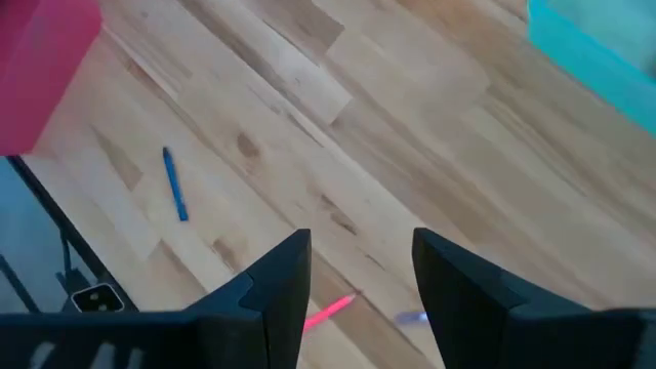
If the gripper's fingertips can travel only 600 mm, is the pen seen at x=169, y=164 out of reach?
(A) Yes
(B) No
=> (B)
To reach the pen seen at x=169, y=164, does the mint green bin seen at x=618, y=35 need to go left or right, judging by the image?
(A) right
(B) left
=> (B)
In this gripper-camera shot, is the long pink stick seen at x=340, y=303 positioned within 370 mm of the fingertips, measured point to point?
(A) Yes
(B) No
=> (A)
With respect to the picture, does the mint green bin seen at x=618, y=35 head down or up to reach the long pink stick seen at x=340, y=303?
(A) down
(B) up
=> (A)
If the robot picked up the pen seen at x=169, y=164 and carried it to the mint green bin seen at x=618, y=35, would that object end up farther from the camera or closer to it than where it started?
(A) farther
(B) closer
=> (B)
